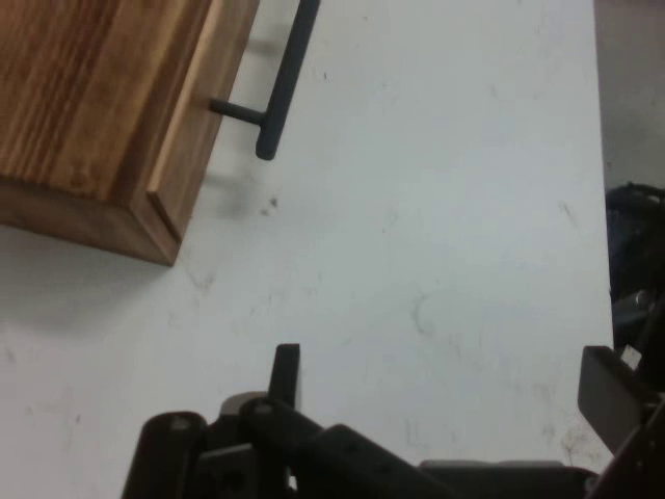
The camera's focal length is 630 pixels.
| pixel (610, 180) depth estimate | 121.4 centimetres |
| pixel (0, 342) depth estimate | 45.6 centimetres |
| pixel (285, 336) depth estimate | 46.8 centimetres |
